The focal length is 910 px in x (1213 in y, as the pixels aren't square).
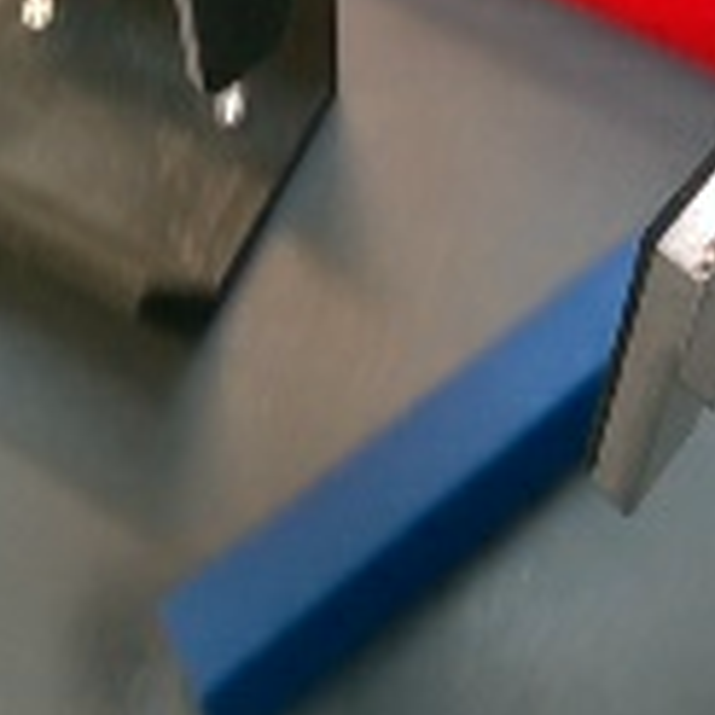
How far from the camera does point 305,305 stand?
0.267 meters

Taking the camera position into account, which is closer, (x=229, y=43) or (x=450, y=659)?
(x=229, y=43)

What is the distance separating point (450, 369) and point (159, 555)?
0.290 feet

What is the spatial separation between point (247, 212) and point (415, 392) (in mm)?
67

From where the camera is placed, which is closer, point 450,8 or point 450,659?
point 450,659

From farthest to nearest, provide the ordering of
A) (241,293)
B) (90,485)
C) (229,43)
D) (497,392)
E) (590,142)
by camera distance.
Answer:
(590,142) > (241,293) > (90,485) > (497,392) > (229,43)

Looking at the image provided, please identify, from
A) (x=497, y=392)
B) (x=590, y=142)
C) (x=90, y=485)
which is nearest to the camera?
(x=497, y=392)

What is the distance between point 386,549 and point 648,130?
0.155 metres

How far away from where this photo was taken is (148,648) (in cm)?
22.4

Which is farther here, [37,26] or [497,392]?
[37,26]

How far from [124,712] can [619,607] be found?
0.123m

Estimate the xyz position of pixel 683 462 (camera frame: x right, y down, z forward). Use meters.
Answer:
(0.088, 0.021, 0.242)

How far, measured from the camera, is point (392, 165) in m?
0.290

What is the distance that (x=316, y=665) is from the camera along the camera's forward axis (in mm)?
211

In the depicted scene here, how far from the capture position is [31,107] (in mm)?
294

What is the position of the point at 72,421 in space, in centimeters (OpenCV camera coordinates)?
(-7.9, 1.3, 25.2)

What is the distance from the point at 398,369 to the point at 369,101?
0.263 feet

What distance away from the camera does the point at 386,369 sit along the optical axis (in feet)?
0.845

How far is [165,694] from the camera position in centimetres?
21.8

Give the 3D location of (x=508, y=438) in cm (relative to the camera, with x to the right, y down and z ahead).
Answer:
(3.5, 1.4, 21.0)

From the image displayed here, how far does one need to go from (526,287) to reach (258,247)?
0.081 m

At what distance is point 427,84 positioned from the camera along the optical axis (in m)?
0.305

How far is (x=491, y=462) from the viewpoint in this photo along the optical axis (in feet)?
0.685
